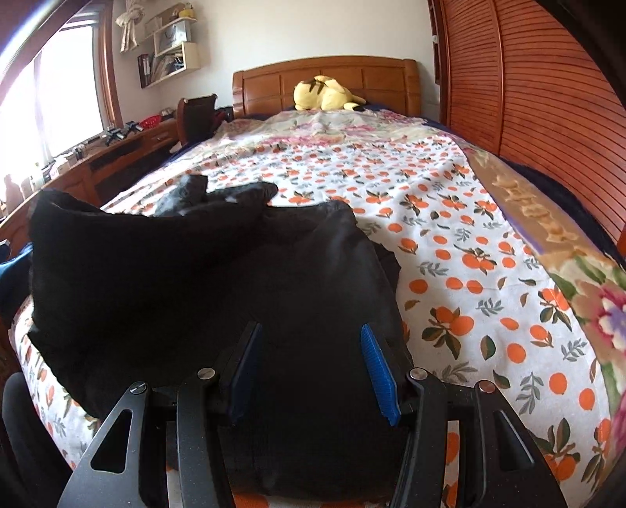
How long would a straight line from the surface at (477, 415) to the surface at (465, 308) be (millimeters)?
170 mm

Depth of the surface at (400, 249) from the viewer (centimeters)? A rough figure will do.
28 cm

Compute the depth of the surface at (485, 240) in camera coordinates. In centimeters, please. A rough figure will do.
28 cm

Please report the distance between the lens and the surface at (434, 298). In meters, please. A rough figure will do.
0.22 m

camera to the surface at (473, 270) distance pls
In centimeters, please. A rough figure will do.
24 cm

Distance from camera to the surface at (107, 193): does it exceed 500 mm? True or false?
true

